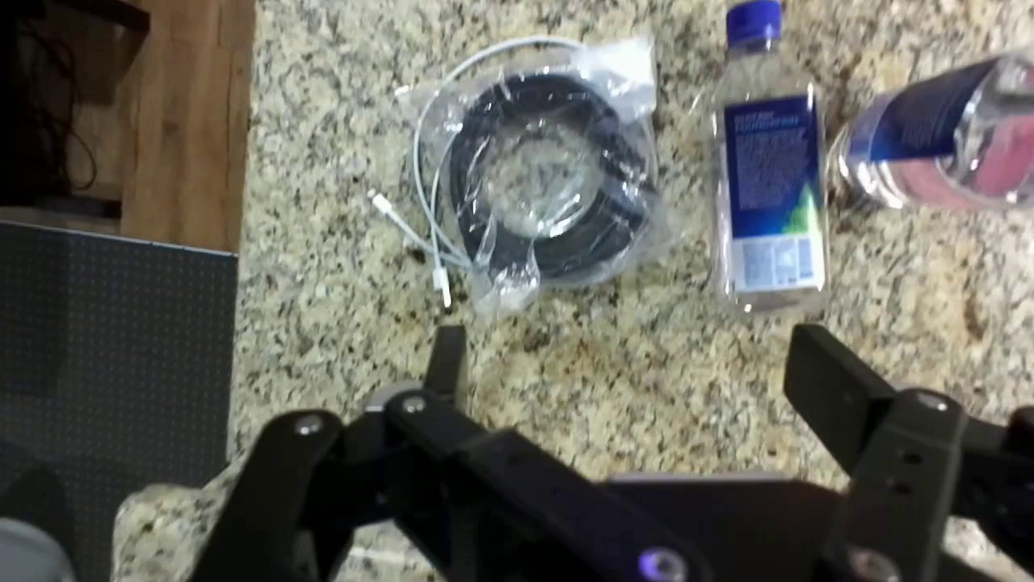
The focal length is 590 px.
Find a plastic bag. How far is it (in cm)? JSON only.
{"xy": [536, 158], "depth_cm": 40.0}
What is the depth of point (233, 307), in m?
1.325
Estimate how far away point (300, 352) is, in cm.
43.3
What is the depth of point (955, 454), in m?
0.096
